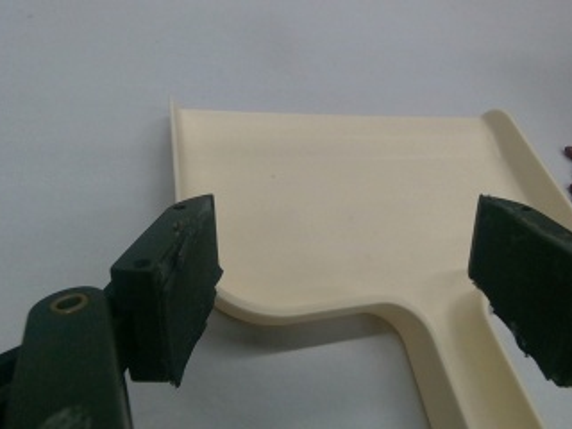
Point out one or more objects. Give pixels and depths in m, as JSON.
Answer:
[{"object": "dustpan", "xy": [347, 204], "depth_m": 0.169}]

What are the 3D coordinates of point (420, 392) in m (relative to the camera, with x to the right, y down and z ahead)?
(0.046, 0.061, 0.130)

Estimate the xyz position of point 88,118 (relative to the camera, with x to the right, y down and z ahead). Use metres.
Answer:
(-0.083, -0.041, 0.168)

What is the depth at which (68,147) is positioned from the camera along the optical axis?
158 millimetres

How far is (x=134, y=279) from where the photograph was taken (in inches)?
2.69

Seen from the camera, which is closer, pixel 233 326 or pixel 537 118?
pixel 233 326

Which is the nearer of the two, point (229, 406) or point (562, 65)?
point (229, 406)

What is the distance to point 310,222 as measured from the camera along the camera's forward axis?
0.526ft

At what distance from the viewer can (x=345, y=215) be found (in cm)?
16.6

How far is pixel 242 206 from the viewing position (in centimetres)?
15.8

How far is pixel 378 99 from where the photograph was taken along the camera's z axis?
0.708 feet

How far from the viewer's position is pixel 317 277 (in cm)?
14.7

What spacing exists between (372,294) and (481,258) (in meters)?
0.059

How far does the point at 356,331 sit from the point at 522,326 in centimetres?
6.6

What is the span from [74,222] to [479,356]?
156 millimetres

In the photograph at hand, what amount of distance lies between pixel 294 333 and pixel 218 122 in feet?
0.332

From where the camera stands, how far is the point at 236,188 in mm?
163

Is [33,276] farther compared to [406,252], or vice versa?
[406,252]
